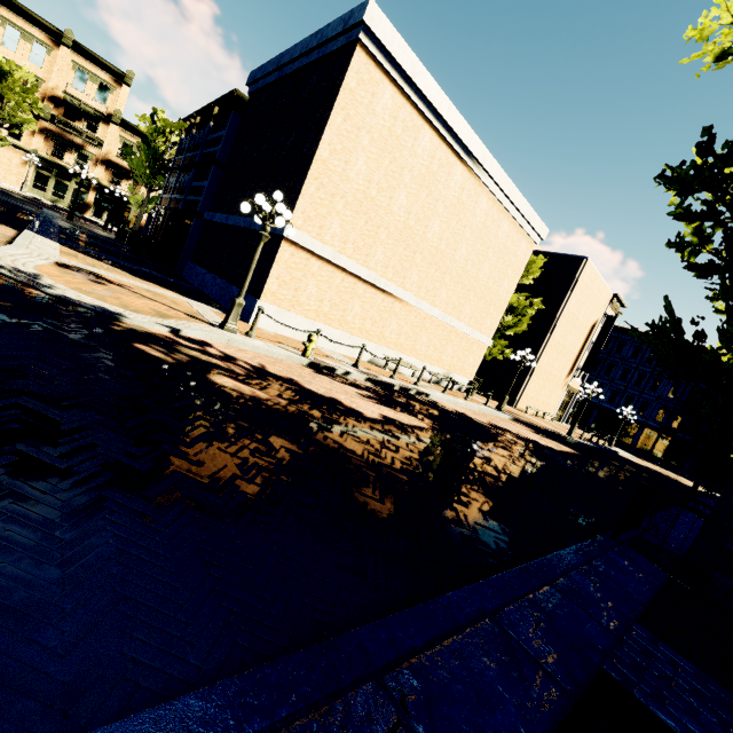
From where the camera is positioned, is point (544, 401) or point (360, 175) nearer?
point (360, 175)

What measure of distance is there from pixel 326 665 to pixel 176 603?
87 centimetres

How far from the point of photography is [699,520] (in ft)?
37.7

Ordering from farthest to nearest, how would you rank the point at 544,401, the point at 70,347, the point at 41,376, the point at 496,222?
the point at 544,401, the point at 496,222, the point at 70,347, the point at 41,376

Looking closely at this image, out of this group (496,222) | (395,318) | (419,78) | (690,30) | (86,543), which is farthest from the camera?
(496,222)

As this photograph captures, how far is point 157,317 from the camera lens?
809 centimetres

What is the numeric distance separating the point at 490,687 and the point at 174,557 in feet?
6.60

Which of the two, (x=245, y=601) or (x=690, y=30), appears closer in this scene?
(x=245, y=601)

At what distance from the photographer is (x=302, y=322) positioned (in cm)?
1352

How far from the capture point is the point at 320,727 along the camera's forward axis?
5.07 feet

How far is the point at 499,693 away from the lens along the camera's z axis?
209 cm

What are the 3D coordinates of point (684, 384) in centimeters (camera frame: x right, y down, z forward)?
(3531, 197, 4072)

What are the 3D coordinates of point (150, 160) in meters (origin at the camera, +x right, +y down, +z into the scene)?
(-16.22, -15.44, 27.53)

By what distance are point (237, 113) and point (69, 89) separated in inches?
1239

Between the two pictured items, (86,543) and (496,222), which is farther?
(496,222)

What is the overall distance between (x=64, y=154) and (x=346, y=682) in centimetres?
5214

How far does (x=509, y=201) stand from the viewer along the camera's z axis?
59.6 feet

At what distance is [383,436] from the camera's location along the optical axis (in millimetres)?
6555

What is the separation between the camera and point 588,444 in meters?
22.3

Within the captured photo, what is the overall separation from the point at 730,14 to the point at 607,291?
27.3m

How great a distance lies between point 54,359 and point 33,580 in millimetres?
3251

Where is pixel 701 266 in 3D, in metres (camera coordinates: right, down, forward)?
(6.49, -1.94, 7.10)

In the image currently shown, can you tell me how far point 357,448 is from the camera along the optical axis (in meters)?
5.45
